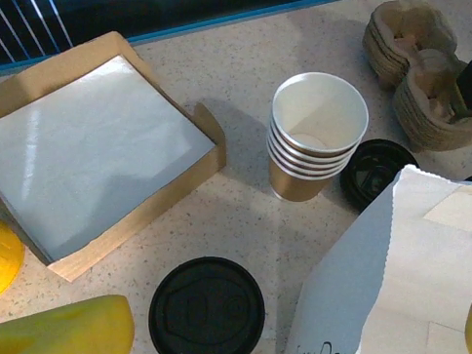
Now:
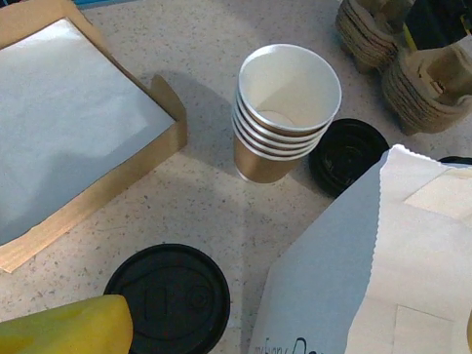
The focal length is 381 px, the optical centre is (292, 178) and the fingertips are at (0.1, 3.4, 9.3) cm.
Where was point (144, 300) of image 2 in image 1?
[187, 308]
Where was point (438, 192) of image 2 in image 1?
[453, 208]
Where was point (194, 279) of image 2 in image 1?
[232, 289]
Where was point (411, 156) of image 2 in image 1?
[422, 175]
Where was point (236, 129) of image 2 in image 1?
[270, 151]
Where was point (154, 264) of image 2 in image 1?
[195, 275]
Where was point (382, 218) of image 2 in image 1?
[400, 233]
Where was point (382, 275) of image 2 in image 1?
[408, 289]
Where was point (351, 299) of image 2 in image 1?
[366, 301]
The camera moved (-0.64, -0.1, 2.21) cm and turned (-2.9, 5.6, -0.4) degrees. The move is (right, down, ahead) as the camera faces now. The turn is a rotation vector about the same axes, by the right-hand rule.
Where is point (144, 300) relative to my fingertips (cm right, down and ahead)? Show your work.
In image 1: (187, 308)
Lens distortion: small, but there's too little parallax to triangulate reliably
Depth ≈ 25.6 cm
Right of the camera = (x - centre x) × depth / focal length = (144 - 292) × 25.6 / 381 = -9.9 cm
Down from the camera = (y - centre y) × depth / focal length = (300 - 178) × 25.6 / 381 = 8.2 cm
Offset = (right, down, depth) - fingertips = (-9.9, 8.2, 25.6) - (0.1, 3.4, 9.3) = (-10.0, 4.8, 16.3) cm
Between the fingers? no
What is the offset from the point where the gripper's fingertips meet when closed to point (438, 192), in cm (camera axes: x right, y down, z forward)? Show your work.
In image 1: (453, 208)
Lens distortion: small
Without the rotation = (453, 208) rotated by (2.9, -5.6, 0.4) degrees = (410, 189)
Parallax in x = 410 - 438 = -28 px
Pixels from centre = 410 - 292 = 118 px
Depth = (focal length × move right - pixels from centre × move ahead) / parallax = (381 × (-0.64) - 118 × 2.21) / (-28) = (-243.84 - 260.78) / (-28) = -504.62 / (-28) = 18.0 cm
Right of the camera = (x - centre x) × depth / focal length = (438 - 292) × 18.0 / 381 = 6.9 cm
Down from the camera = (y - centre y) × depth / focal length = (192 - 178) × 18.0 / 381 = 0.7 cm
Offset = (right, down, depth) - fingertips = (6.9, 0.7, 18.0) - (0.1, 3.4, 9.3) = (6.8, -2.7, 8.7) cm
Between the fingers? no
